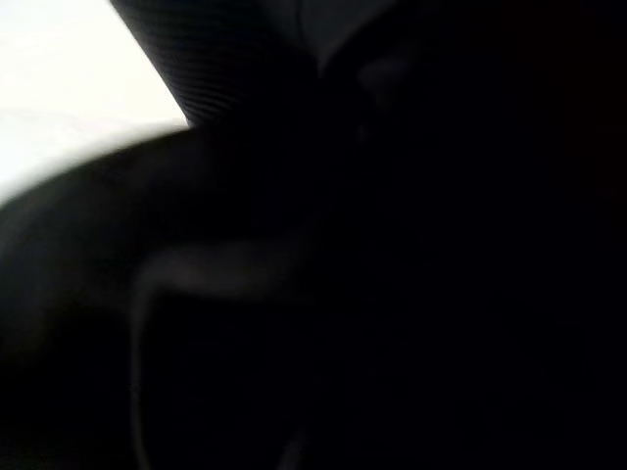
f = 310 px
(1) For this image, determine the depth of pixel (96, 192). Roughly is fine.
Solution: 7 centimetres
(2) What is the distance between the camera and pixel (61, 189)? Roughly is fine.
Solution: 7 centimetres
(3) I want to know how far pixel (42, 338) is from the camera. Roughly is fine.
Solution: 6 centimetres
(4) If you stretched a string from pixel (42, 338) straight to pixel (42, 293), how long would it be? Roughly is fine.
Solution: 1 centimetre
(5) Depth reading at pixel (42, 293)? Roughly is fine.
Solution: 7 centimetres
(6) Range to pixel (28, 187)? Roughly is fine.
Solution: 7 centimetres
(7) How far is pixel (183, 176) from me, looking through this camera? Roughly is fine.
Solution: 7 centimetres
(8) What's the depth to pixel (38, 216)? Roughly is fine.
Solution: 7 centimetres
